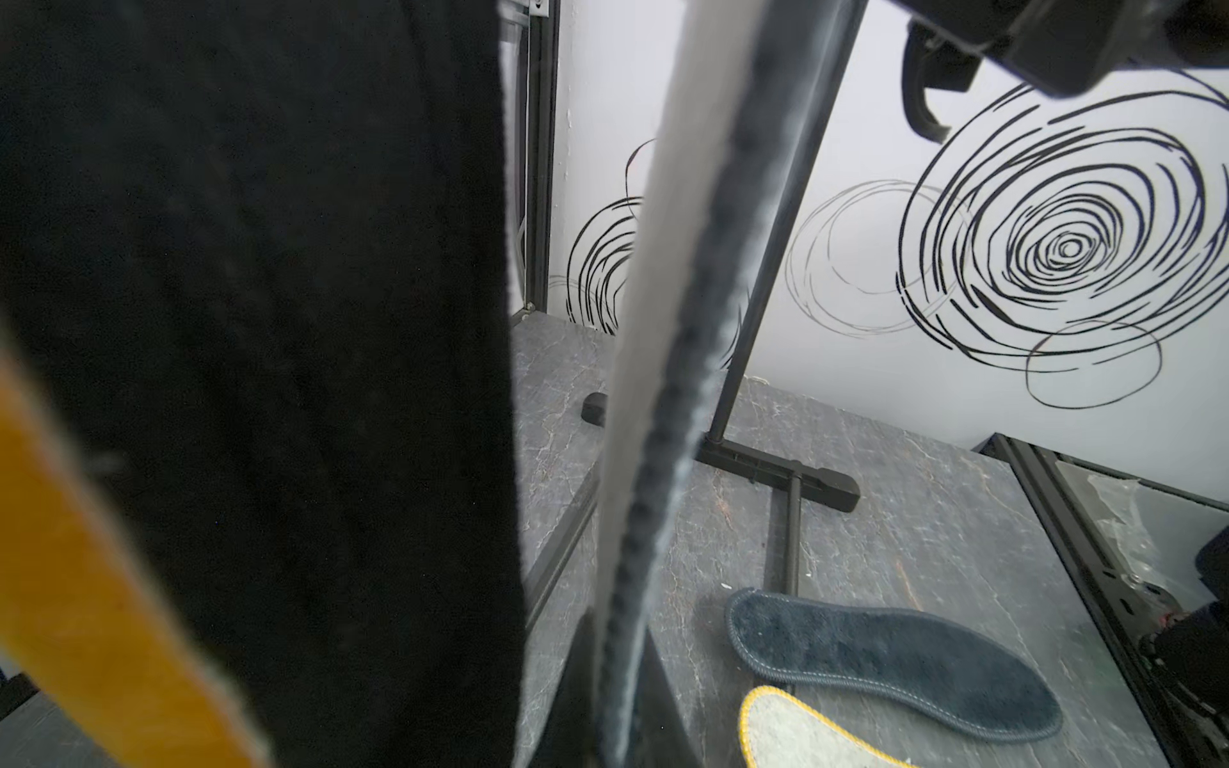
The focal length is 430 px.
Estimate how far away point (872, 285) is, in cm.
57.2
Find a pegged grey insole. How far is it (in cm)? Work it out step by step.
Pixel: (898, 654)
Edge pixels: (727, 614), (1057, 704)
Span in the image = sqrt((1057 - 727)^2 + (704 - 614)^2) = 342 px
Actual span ≈ 26.0 cm
Depth = focal length * actual span / span in the image = 430 * 26.0 / 342 = 32.7 cm
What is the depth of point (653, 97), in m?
0.58
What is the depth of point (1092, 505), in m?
0.50
